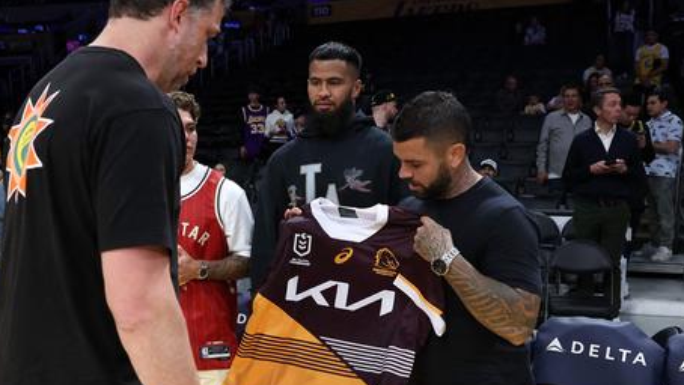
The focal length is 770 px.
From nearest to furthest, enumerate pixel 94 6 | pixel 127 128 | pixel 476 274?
pixel 127 128 < pixel 476 274 < pixel 94 6

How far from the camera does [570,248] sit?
574 cm

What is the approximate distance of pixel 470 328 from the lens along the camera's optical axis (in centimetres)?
251

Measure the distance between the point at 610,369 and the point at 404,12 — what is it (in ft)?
61.1

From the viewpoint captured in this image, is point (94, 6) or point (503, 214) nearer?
point (503, 214)

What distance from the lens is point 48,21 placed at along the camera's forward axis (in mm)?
26666

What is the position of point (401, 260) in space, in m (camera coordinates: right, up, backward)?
(0.20, -0.23, -2.65)

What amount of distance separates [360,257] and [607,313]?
3567 millimetres

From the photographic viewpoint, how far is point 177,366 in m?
1.41

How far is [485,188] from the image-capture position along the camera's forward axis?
2.58m

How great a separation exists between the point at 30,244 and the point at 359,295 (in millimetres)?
1464

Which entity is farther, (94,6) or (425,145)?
(94,6)

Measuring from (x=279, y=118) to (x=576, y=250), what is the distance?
6363mm

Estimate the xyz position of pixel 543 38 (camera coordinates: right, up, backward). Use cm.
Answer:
(451, 347, -1772)

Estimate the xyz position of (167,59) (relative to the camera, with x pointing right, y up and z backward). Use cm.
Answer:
(-36, 28, -159)

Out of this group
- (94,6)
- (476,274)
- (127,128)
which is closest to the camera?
(127,128)

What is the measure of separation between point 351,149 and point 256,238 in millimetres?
546

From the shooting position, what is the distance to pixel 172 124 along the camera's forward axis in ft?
4.83

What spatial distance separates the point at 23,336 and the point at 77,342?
0.41 ft

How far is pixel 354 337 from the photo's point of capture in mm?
2744

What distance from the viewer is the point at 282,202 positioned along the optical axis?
10.8 feet

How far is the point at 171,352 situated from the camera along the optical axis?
1.41 m
